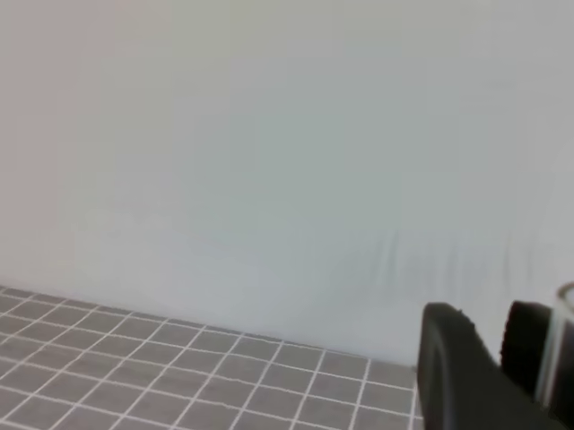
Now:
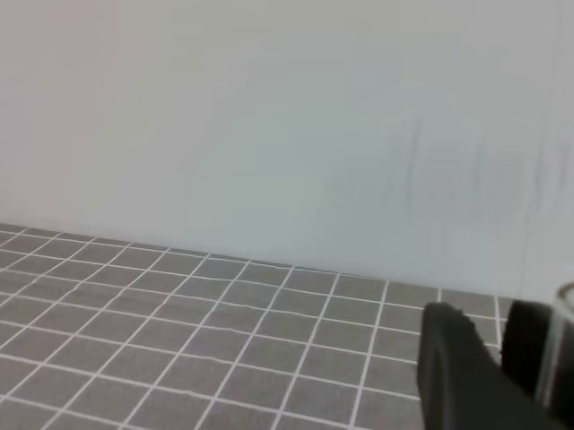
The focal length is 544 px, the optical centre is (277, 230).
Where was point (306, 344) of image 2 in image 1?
[292, 420]
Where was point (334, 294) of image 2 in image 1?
[320, 370]
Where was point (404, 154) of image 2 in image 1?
[385, 245]
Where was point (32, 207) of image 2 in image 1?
[41, 274]
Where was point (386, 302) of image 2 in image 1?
[367, 380]
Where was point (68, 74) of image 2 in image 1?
[85, 159]
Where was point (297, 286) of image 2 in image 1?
[285, 361]
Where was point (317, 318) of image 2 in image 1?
[302, 395]
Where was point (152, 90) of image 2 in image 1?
[160, 177]
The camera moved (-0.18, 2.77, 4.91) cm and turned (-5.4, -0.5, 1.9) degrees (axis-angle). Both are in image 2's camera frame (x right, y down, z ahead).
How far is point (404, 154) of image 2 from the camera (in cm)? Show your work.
Match in image 1: (385, 245)
Lens distortion: small
Without the rotation = (385, 245) rotated by (5.4, 0.5, -1.9) degrees = (390, 190)
Disparity in y = 190 - 154 = 36 px
Pixels from centre = 190 - 230 = -40 px
Depth = (focal length * move down - pixels from centre * move ahead) / disparity = (544 * 2.77 - (-40) * 4.91) / 36 = (1506.88 - (-196.4)) / 36 = 1703.28 / 36 = 47.3 cm
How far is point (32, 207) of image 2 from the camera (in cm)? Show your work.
Match in image 1: (41, 274)
Lens distortion: small
Without the rotation = (41, 274) rotated by (5.4, 0.5, -1.9) degrees = (48, 230)
Disparity in y = 230 - 207 = 23 px
Pixels from centre = 230 - 230 = 0 px
Depth = (focal length * move down - pixels from centre * move ahead) / disparity = (544 * 2.77 - 0 * 4.91) / 23 = (1506.88 - 0) / 23 = 1506.88 / 23 = 65.5 cm
